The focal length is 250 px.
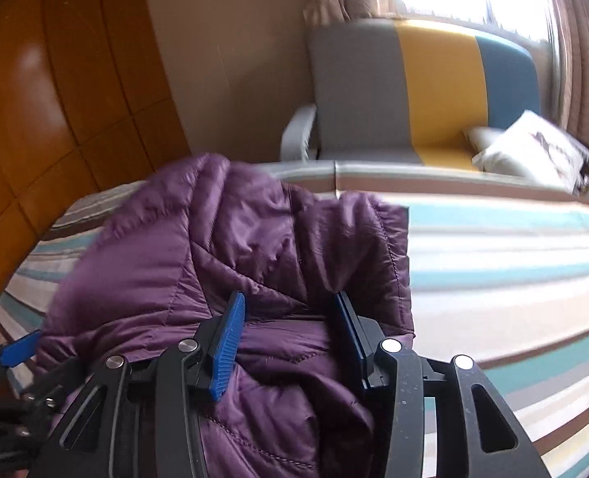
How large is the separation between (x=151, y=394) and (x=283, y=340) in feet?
0.19

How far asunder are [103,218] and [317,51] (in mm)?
928

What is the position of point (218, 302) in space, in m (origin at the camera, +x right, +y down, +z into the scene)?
(-0.035, 0.029, 0.111)

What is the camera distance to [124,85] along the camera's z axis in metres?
0.91

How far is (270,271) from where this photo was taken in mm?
115

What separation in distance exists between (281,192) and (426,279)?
15.6 cm

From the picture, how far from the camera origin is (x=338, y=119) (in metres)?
0.91

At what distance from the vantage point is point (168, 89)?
1237mm

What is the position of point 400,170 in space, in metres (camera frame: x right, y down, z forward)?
(0.160, -0.102, 0.347)

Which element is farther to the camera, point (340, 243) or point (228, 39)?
point (228, 39)

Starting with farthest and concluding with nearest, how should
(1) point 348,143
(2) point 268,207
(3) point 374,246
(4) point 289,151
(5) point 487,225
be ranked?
1. (1) point 348,143
2. (4) point 289,151
3. (5) point 487,225
4. (2) point 268,207
5. (3) point 374,246

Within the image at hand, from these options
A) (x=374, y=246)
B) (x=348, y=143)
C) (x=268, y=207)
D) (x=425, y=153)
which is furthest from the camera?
(x=348, y=143)

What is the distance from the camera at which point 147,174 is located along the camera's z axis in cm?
118.9

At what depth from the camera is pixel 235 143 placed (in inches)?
56.23

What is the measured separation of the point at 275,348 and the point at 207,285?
0.04 m

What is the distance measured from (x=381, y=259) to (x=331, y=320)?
0.04 m

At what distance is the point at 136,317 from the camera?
3.91 inches

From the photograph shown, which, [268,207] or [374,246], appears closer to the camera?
[374,246]

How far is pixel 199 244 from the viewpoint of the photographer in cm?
13.1

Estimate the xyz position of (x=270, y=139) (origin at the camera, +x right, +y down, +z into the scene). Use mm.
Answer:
(-136, -571, 1368)

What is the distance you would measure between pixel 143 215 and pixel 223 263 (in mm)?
80

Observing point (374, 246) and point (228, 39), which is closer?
point (374, 246)

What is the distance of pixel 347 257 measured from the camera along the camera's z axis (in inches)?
4.32
